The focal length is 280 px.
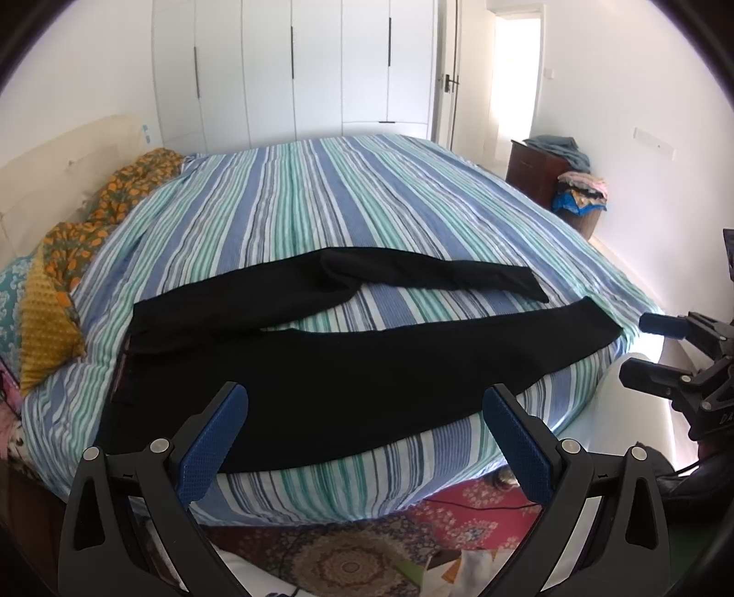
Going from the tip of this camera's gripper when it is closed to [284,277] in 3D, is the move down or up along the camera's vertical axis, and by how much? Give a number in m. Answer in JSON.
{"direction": "up", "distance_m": 0.088}

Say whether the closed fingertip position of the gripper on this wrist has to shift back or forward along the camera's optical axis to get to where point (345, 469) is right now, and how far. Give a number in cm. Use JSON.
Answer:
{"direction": "forward", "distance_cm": 15.6}

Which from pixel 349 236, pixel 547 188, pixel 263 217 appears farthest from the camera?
pixel 547 188

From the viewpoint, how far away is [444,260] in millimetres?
551

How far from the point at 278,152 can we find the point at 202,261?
1.075 meters

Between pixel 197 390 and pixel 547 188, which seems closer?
pixel 197 390

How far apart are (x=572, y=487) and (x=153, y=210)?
3.733 feet

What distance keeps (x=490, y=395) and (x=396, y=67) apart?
8.728 ft

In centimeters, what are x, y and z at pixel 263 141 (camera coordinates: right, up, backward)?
(-86.5, 138.5, -201.6)

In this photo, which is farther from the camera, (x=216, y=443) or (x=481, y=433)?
(x=481, y=433)

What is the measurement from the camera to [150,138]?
1453 mm

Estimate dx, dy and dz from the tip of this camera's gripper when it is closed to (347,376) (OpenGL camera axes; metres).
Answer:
(-0.023, -0.064, -0.245)

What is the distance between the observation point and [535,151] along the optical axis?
1594 millimetres

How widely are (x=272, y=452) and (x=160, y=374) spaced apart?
0.239 metres

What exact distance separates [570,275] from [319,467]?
0.694m

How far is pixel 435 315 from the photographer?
0.481 meters

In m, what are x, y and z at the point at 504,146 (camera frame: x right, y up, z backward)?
(1.676, 1.879, -2.696)

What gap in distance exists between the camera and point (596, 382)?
0.373 meters

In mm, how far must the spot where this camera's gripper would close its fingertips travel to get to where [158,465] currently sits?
96

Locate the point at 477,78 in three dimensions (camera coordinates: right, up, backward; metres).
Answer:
(1.216, 2.421, -2.146)

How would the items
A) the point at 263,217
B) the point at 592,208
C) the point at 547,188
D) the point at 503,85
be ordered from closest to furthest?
the point at 263,217
the point at 592,208
the point at 547,188
the point at 503,85

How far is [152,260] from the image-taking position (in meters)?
0.603

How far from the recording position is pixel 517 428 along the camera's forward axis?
79mm

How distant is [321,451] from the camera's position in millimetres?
293

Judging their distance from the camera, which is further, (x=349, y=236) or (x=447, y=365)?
(x=349, y=236)

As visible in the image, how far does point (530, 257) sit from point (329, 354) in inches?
21.63

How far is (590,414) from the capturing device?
1.185ft
